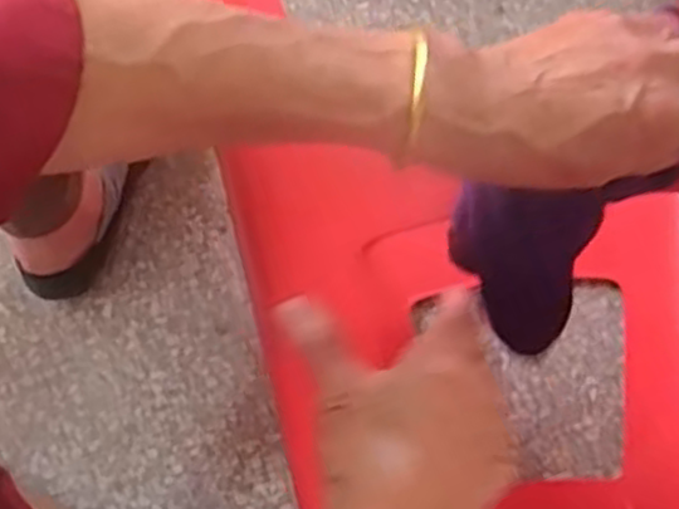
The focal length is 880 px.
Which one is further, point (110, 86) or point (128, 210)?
point (128, 210)

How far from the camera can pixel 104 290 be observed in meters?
0.810

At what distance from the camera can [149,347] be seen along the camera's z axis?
79.1 centimetres

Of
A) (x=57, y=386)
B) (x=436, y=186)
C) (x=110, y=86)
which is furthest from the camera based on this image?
(x=57, y=386)

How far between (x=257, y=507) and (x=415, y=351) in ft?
1.407

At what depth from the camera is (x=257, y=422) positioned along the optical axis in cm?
76.5

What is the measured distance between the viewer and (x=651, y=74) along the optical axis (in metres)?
0.351

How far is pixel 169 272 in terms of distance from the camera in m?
0.810

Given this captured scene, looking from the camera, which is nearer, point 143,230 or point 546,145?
point 546,145

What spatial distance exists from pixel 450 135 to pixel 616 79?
72mm

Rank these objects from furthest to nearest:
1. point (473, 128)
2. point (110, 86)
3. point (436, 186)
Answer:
point (436, 186) > point (473, 128) > point (110, 86)

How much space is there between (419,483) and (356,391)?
45 mm

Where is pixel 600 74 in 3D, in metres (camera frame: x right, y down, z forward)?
(0.105, -0.072, 0.351)

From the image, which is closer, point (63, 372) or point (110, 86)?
point (110, 86)

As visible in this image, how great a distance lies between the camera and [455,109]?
34.2 centimetres

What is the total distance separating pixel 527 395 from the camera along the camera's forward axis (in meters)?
0.746

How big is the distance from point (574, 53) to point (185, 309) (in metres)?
0.517

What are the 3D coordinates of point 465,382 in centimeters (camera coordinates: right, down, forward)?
(5.1, 5.2, 35.4)

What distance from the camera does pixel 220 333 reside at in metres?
0.787

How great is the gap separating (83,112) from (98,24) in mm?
29

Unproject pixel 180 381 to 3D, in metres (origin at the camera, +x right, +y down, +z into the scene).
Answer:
(-0.139, 0.111, 0.777)

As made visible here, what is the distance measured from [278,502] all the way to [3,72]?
0.543 m

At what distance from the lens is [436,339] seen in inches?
14.60
